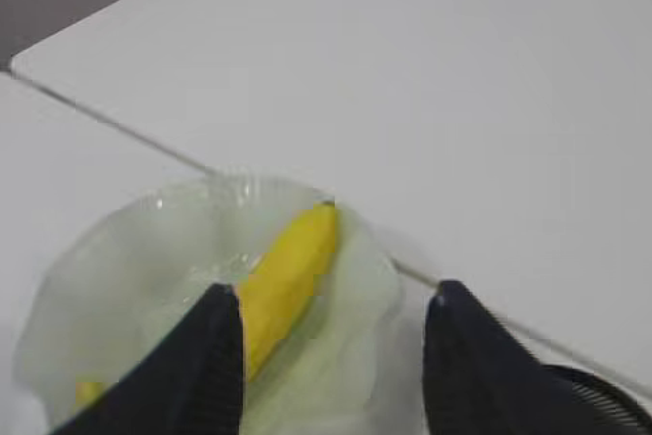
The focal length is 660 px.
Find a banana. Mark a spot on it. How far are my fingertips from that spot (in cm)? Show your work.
Where the fingertips would meet: pixel (330, 300), depth ≈ 12.1 cm
Banana: pixel (276, 295), depth ≈ 40.4 cm
Ahead = object depth − fingertip depth = 40.4 − 12.1 = 28.3 cm
Right of the fingertips ≈ -3.6 cm
Down from the fingertips ≈ 5.6 cm
Straight-line distance = √(ahead² + right² + down²) = √(28.3² + (-3.6)² + 5.6²) = 29.1 cm
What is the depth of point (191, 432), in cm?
8.1
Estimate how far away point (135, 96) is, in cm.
68.1
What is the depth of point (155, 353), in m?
0.09
